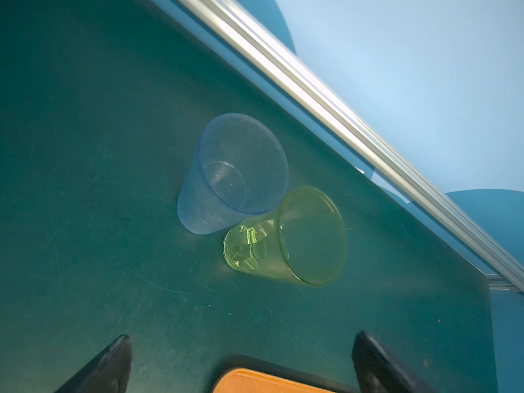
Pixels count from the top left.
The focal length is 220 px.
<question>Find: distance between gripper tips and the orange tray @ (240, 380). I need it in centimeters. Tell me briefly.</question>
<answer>22.6 centimetres.</answer>
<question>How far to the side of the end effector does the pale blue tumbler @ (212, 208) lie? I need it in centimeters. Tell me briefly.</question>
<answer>Looks like 2.2 centimetres to the left.</answer>
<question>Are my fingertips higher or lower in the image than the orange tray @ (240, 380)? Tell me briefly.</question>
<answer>In the image, the fingertips appear higher than the orange tray @ (240, 380).</answer>
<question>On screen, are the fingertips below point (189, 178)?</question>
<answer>Yes.</answer>
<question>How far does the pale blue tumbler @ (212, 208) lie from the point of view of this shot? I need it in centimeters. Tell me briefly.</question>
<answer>Maybe 18.0 centimetres.</answer>
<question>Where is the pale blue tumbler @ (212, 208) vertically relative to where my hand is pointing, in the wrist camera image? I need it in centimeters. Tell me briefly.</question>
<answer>Just 1.2 centimetres up.</answer>
